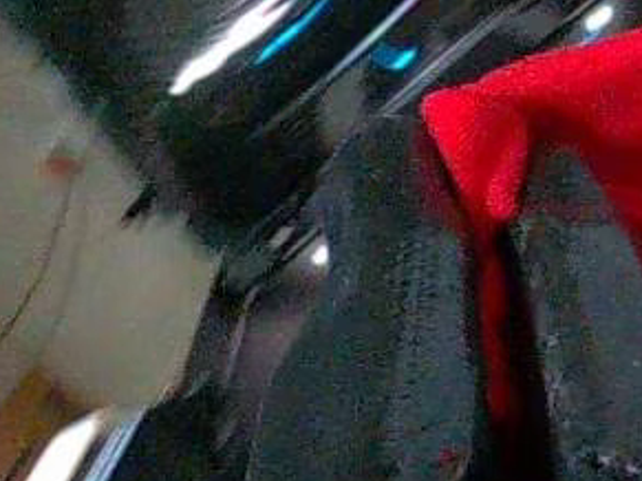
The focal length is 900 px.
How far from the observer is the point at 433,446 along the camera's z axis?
2.34 inches

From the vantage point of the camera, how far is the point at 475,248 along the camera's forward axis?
0.07 metres

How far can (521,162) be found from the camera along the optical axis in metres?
0.08

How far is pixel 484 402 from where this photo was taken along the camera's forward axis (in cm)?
6.2

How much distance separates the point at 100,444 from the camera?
0.18 m

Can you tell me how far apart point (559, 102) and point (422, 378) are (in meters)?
0.04

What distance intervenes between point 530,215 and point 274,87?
753 mm

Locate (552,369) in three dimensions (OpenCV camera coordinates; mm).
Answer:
(17, 9, 64)

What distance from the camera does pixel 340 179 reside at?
80 mm

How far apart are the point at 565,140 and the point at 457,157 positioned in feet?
0.06

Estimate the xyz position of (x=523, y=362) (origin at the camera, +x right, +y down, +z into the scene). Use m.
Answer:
(0.016, 0.009, 0.069)

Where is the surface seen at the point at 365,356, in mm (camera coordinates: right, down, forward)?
(3, 8, 63)

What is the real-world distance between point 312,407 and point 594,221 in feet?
0.09

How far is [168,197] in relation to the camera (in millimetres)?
909

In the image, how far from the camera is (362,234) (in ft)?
0.24

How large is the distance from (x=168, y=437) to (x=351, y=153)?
0.11 metres

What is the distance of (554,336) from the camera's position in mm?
66
